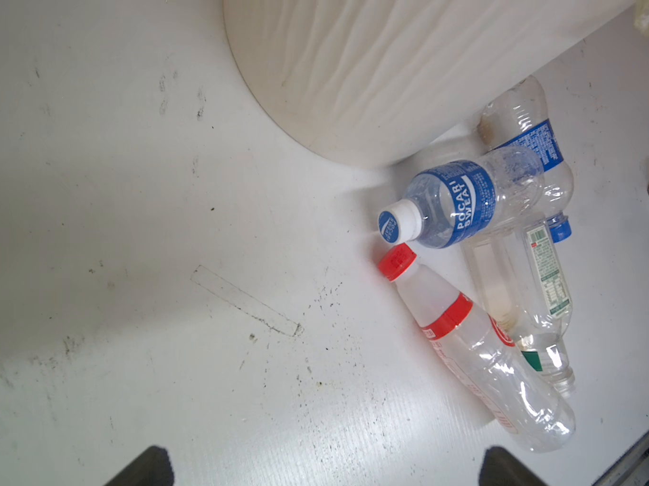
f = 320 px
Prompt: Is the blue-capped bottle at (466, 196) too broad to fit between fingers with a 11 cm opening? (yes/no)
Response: no

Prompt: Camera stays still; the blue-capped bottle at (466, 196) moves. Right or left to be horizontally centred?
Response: left

